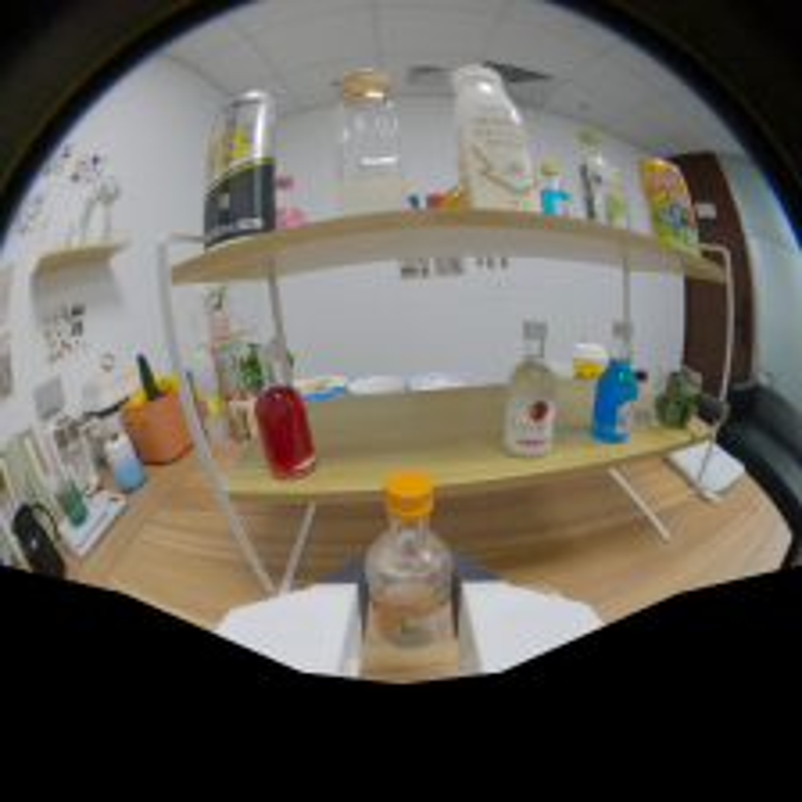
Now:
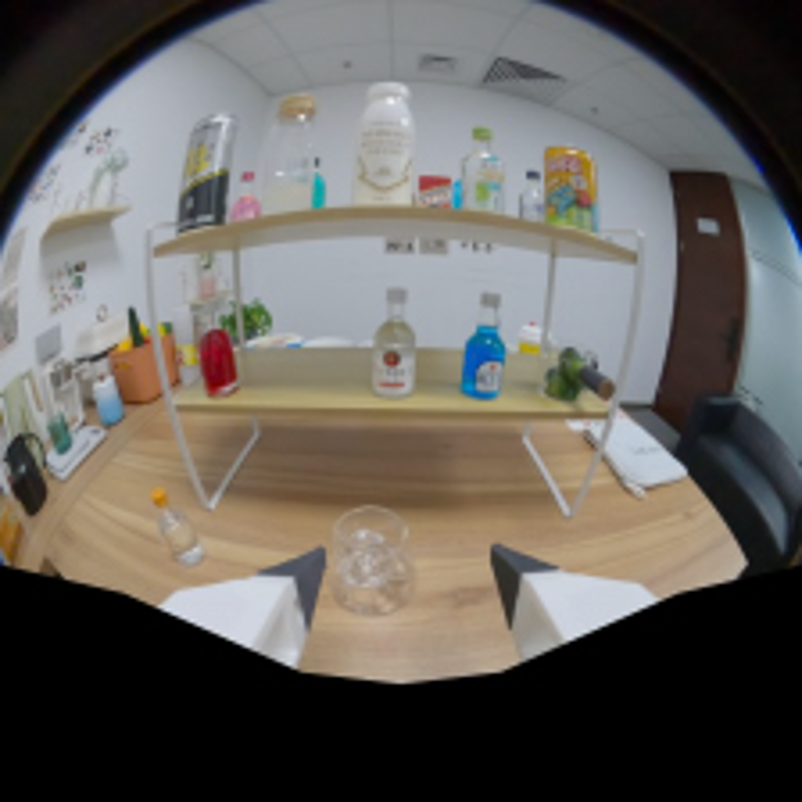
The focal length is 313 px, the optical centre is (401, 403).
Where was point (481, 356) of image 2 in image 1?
[620, 394]
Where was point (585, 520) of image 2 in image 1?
[681, 539]
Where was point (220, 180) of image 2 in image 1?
[264, 172]
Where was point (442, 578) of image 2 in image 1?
hidden
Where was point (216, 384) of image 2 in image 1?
[286, 461]
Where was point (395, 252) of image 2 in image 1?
[410, 277]
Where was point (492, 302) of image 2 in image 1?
[624, 332]
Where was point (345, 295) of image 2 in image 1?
[364, 326]
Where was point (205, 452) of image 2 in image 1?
[256, 525]
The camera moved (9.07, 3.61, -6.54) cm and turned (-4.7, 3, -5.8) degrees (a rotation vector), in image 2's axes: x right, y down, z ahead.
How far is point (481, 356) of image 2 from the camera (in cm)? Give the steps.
In image 1: (620, 394)
Lens distortion: too large to triangulate
Depth ≈ 27.8 cm
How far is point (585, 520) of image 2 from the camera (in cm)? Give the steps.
In image 1: (681, 539)
Lens distortion: too large to triangulate
Depth ≈ 34.4 cm
